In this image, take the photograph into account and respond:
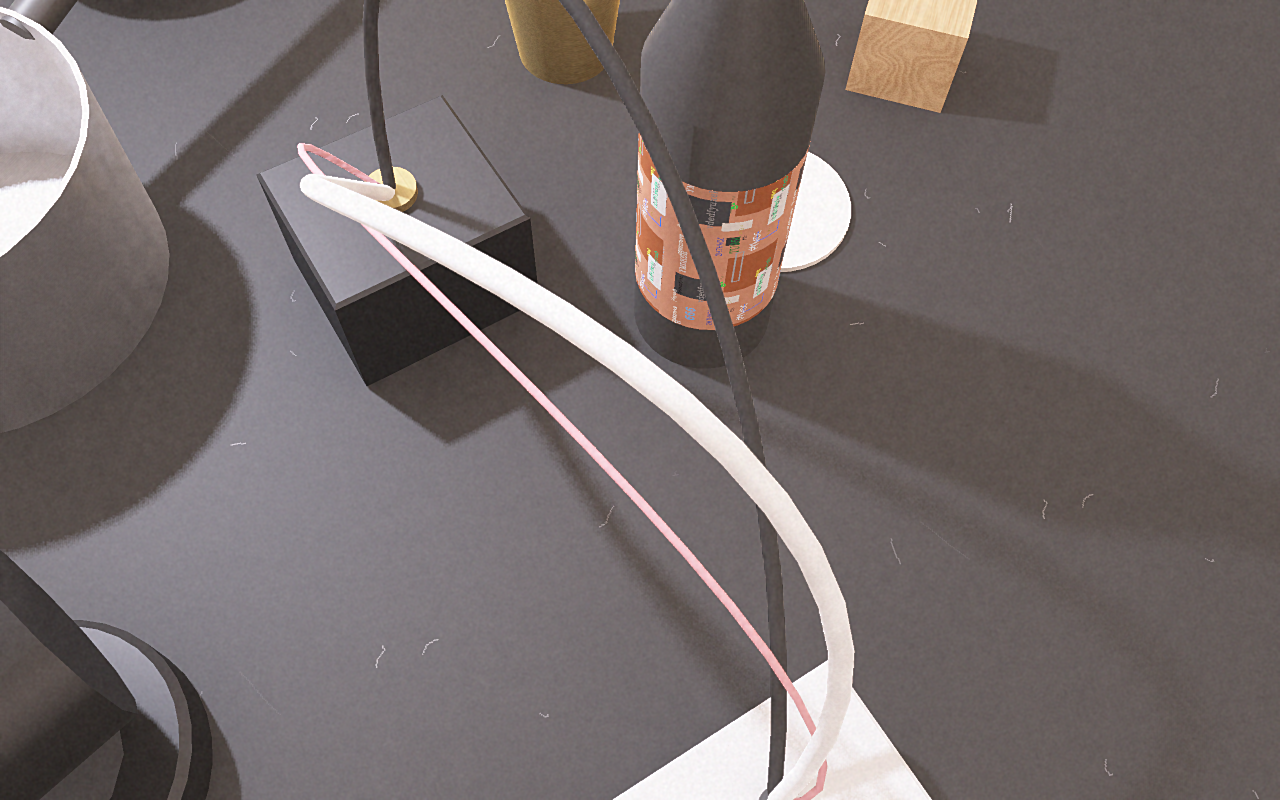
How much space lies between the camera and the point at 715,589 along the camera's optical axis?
0.38 metres

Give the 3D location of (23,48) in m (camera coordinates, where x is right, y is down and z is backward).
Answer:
(-0.324, -0.185, -0.571)

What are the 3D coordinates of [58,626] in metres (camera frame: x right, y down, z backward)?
(-0.215, 0.084, -0.402)

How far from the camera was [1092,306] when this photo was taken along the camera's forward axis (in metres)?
0.62

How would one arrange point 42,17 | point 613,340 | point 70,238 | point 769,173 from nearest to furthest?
point 613,340, point 769,173, point 70,238, point 42,17

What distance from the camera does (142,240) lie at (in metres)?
0.58

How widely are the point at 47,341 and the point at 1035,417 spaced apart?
0.51 meters

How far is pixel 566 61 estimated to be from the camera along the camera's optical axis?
0.67 m

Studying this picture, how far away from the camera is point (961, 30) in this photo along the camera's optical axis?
0.63 meters

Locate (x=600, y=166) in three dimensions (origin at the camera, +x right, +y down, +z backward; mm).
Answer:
(-24, -141, -659)

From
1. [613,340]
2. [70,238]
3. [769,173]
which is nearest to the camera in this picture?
[613,340]

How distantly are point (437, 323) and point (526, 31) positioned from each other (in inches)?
7.99

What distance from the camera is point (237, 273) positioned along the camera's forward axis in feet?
2.02

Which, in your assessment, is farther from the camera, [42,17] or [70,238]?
[42,17]

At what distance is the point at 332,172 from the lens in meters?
0.55

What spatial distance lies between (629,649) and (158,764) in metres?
0.21

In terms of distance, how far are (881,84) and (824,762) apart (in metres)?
0.44

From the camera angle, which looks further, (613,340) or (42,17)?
(42,17)

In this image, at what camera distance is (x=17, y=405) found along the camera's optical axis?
1.815 ft

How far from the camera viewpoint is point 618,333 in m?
0.60

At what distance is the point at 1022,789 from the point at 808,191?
0.35 meters

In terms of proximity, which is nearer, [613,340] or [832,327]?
[613,340]

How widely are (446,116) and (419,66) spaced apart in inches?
5.66
